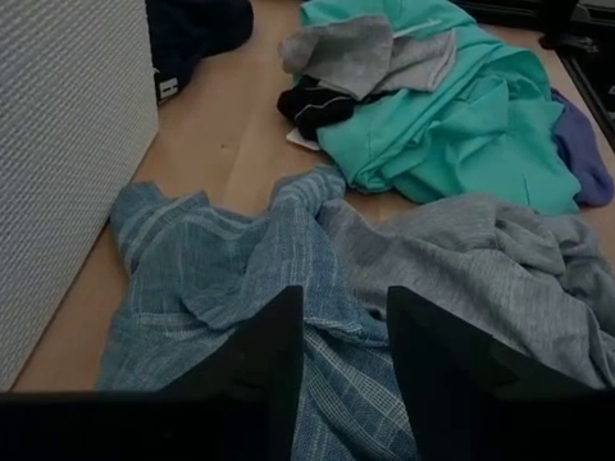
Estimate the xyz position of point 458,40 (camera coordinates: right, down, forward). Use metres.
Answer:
(0.138, -0.174, 0.379)

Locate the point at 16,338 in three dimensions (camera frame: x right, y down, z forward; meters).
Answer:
(-0.158, 0.059, 0.223)

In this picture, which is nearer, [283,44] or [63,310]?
[63,310]

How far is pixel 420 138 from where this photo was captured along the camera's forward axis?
33.4 centimetres

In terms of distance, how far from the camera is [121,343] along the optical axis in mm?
202

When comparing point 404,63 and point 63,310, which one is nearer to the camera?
point 63,310

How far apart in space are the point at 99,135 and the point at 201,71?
227 mm

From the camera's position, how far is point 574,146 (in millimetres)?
377

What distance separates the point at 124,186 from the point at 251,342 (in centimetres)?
27.7

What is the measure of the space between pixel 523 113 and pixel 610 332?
214 mm

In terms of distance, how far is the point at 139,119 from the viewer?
1.056 ft

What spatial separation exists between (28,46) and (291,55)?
240mm

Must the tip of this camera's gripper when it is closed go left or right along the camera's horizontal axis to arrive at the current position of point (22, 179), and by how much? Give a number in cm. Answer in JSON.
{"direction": "left", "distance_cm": 15.1}

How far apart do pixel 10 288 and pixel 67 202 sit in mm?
59

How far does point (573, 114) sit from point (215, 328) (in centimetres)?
42.0

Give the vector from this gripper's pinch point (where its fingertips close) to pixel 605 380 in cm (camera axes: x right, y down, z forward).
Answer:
(11.4, 4.3, 6.1)

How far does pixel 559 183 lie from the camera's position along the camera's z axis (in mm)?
342

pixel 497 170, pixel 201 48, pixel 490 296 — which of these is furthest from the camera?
pixel 201 48

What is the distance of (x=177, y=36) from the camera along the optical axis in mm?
452

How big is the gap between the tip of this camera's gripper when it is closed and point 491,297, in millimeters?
98

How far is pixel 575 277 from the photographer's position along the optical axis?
0.756ft

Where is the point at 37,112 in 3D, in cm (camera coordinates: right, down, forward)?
(-13.3, -5.8, 20.4)

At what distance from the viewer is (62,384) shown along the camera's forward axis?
0.23 m

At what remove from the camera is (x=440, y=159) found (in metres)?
0.33

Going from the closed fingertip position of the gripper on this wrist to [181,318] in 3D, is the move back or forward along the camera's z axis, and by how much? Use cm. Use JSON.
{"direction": "forward", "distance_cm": 9.9}

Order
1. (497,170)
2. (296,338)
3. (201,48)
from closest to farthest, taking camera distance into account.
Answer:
(296,338) → (497,170) → (201,48)

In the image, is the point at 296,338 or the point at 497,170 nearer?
the point at 296,338
